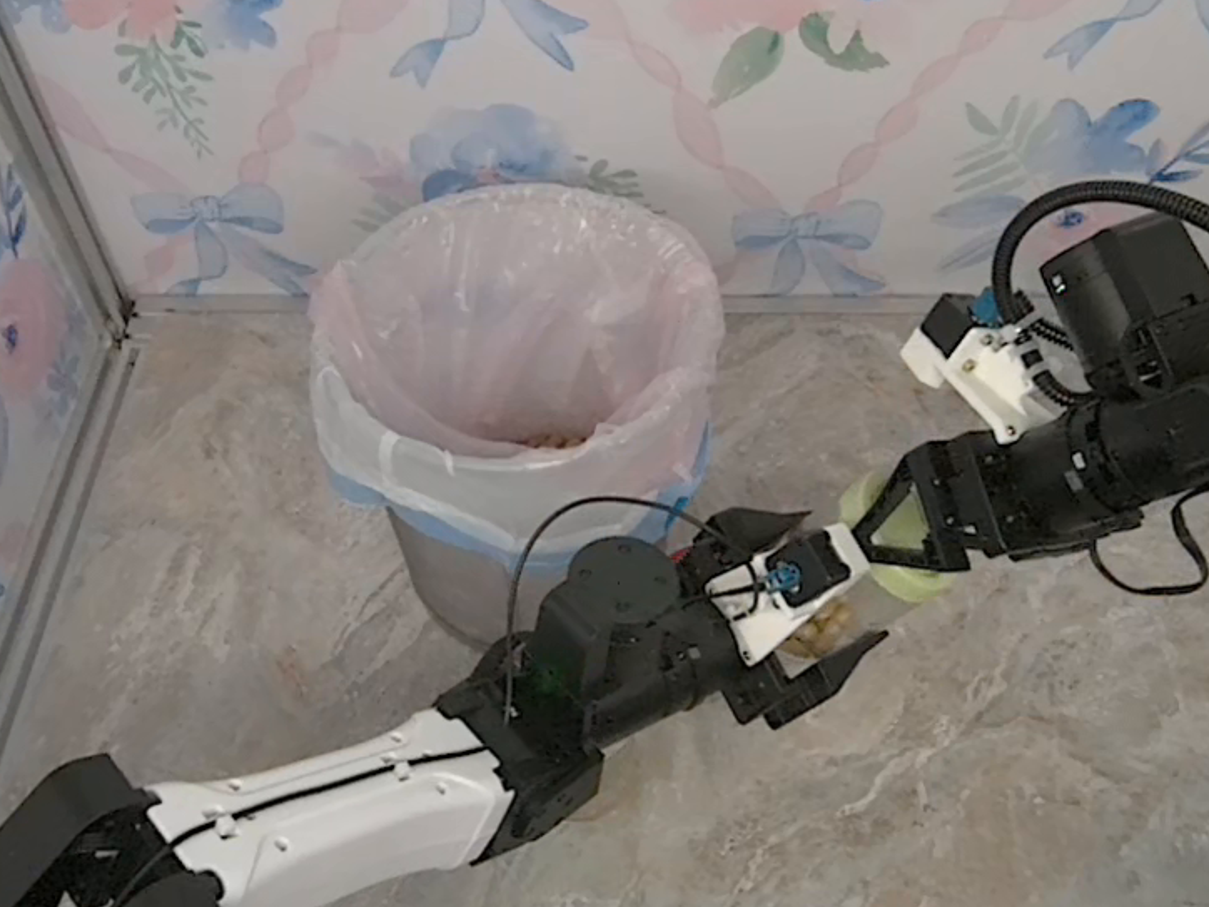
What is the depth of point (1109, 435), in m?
0.596
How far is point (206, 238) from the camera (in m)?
1.211
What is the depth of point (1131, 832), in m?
0.903
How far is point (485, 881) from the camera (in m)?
0.882
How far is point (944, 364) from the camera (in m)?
0.681
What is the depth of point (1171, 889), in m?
0.882
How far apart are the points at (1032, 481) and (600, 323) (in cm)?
40.7
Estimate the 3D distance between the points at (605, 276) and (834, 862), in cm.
45.4
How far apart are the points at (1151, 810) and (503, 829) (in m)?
0.542
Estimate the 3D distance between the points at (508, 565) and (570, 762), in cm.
19.6
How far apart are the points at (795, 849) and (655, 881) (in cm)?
10.3
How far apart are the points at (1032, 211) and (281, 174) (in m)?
0.759
